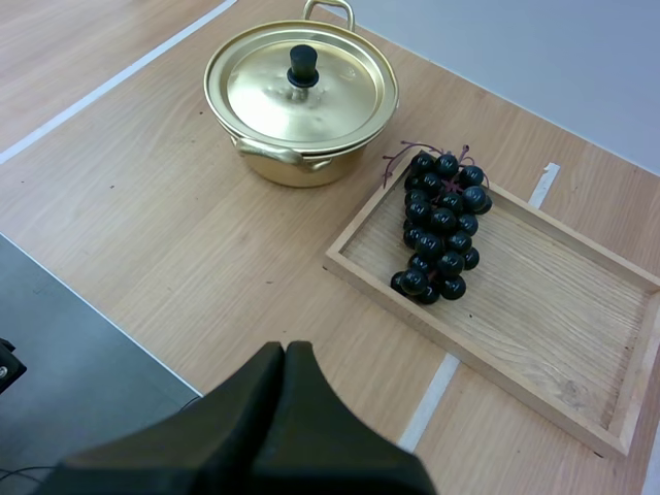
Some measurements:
When the spot at pixel [479, 449] and the spot at pixel [532, 141] are compared by distance to the camera, the closer is the spot at pixel [479, 449].
The distance from the camera to the spot at pixel [454, 172] is 0.352 m.
The spot at pixel [79, 287] sits 0.327 m from the camera.
The camera sees the spot at pixel [117, 305] at a depth of 0.322 m.
The spot at pixel [221, 285] lies at roughly 0.337 m from the camera.
The estimated depth of the spot at pixel [237, 121] from the camera is 0.323 m.
Going straight from the spot at pixel [79, 287] to the spot at pixel [532, 141] covers 0.472 m.
The straight-line distance between the spot at pixel [117, 305] and the spot at pixel [454, 172] is 0.306 m.
